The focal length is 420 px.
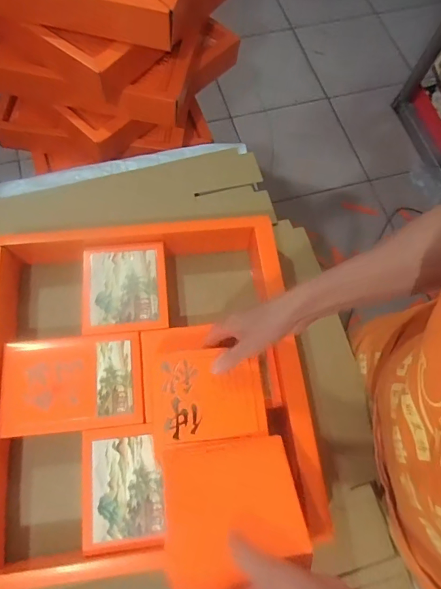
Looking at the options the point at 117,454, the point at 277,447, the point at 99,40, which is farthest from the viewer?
the point at 99,40

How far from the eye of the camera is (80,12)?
61.8cm

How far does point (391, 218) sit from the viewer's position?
1.523m

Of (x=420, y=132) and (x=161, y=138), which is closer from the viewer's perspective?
(x=161, y=138)

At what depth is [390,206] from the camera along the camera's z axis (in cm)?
153.0

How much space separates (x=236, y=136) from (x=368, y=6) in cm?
107.0

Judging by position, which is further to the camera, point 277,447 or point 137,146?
point 137,146

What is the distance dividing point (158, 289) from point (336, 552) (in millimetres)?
393

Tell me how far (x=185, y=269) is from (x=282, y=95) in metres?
1.342

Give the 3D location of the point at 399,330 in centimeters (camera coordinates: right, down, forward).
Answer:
(20.3, 3.9, 49.2)

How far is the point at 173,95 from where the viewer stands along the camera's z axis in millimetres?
720

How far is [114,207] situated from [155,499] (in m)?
0.428

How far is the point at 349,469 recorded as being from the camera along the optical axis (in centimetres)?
56.9

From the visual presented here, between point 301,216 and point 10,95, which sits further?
point 301,216

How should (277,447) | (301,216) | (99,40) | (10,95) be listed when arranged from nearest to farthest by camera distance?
(277,447)
(99,40)
(10,95)
(301,216)

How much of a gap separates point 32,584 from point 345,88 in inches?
73.91

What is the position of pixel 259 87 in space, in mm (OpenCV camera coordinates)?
(155, -847, 1674)

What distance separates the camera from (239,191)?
27.31 inches

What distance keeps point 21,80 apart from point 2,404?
579 mm

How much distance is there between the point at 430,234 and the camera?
0.383 m

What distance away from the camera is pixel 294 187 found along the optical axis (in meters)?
1.529

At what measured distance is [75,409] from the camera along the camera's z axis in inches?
20.31

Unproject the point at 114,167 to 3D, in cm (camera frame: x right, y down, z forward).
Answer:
(-19.0, -22.7, 72.8)
